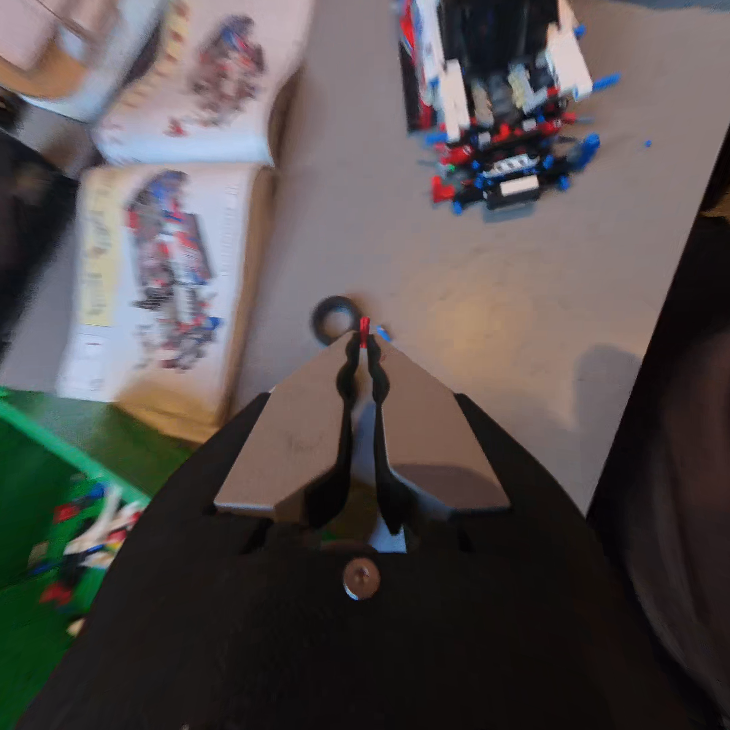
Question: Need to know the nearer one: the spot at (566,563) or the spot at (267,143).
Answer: spot at (566,563)

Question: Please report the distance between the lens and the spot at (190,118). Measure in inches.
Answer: 11.5

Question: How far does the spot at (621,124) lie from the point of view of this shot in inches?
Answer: 9.5

